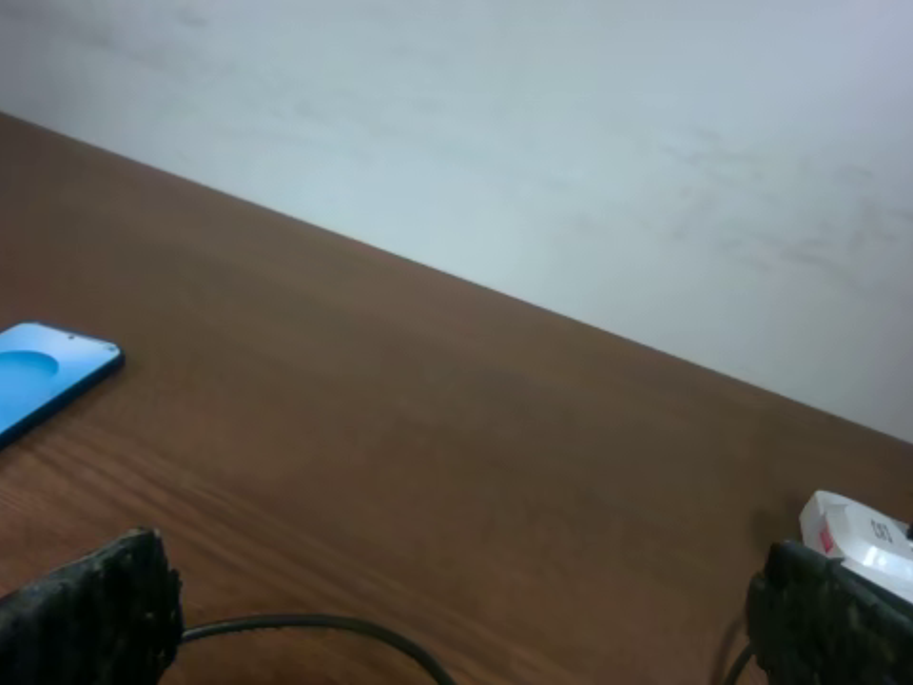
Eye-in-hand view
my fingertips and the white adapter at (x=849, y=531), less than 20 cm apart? no
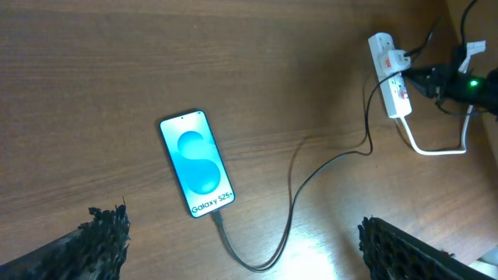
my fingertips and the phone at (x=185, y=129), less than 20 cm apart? no
